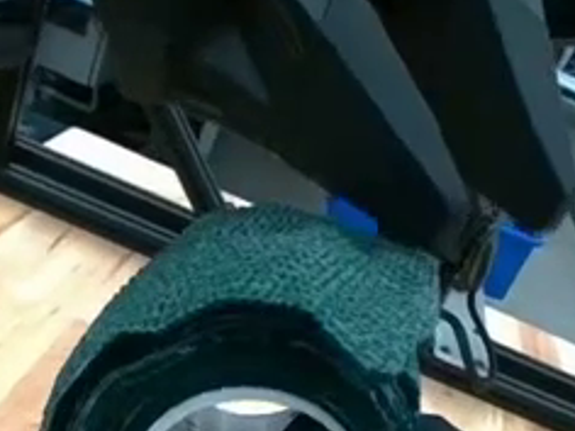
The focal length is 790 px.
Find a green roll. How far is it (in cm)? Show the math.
Pixel: (269, 320)
Opposite edges: (53, 387), (411, 430)
Span in pixels = sqrt((411 - 53)**2 + (430 - 387)**2) = 361 px
Actual span ~ 4.7 cm
Depth = focal length * actual span / span in pixels = 790 * 4.7 / 361 = 10.3 cm
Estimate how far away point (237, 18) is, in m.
0.142
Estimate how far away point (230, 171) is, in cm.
274.2
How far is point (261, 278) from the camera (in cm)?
10.3
